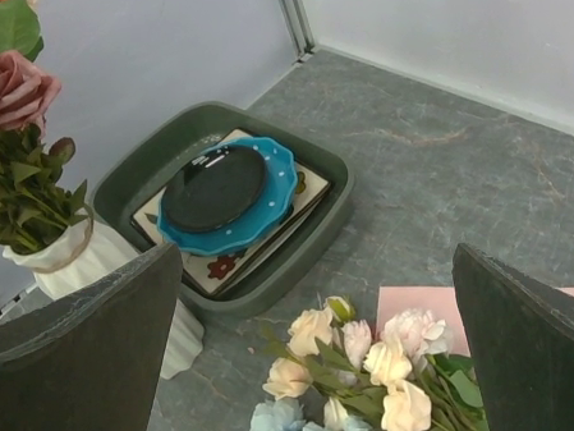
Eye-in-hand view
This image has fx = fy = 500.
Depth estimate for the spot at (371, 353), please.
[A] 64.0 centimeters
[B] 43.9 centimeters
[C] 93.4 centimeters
[B]
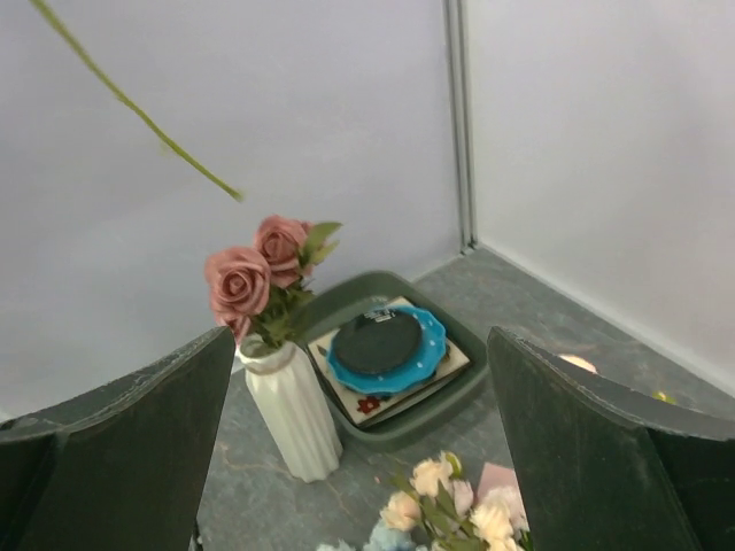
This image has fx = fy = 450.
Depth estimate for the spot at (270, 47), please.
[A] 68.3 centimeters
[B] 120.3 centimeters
[A]
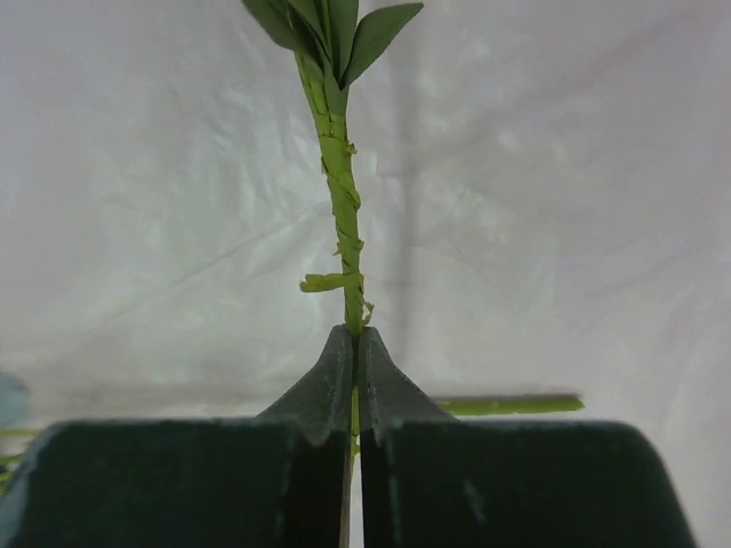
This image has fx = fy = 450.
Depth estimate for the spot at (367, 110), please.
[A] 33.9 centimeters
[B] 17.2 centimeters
[B]
